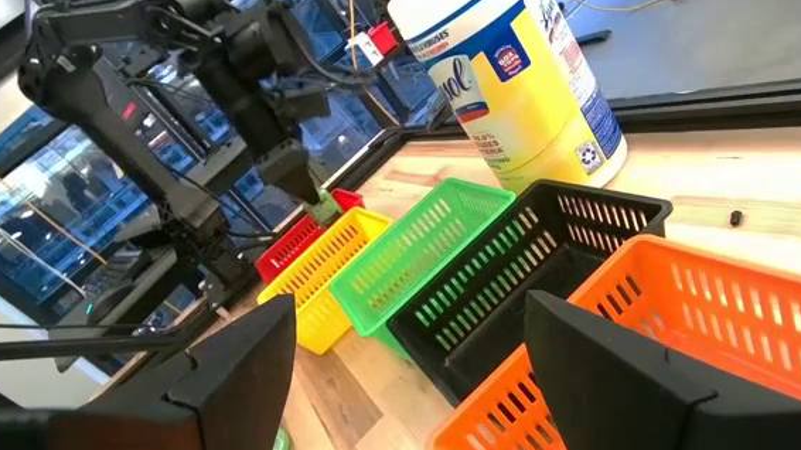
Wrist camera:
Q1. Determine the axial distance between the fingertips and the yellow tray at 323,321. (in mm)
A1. around 281 millimeters

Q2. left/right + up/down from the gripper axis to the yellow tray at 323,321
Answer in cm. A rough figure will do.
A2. left 6 centimeters / down 18 centimeters

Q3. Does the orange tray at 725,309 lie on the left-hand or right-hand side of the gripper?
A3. right

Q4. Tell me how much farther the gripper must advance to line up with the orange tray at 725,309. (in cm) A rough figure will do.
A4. around 8 centimeters

